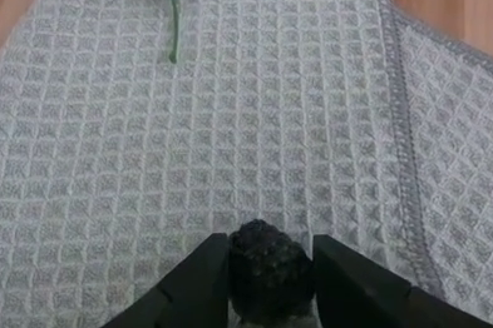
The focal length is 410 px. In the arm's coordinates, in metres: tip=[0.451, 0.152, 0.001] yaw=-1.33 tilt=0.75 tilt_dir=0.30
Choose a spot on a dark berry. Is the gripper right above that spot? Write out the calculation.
Dark berry: at (269, 273)
Spot straight below the gripper: (281, 252)
Offset right in the picture ≈ -0.003 m
Offset up in the picture ≈ -0.008 m
Picture right, in the arm's axes = (cos(yaw), sin(yaw)) = (cos(-1.33), sin(-1.33)) = (0.238, -0.971)
Picture up, in the arm's axes = (-sin(yaw), cos(yaw)) = (0.971, 0.238)
Move = offset right × picture right + offset up × picture up = -0.003 × (0.238, -0.971) + (-0.008) × (0.971, 0.238) = (-0.008, 0.001) m
Target = tip + move = (0.451, 0.152) + (-0.008, 0.001) = (0.443, 0.153) m
Length of the move = √((-0.008)² + 0.001²) = 0.008 m
Lined up (within 0.02 m)? 0.008 < 0.02, so yes
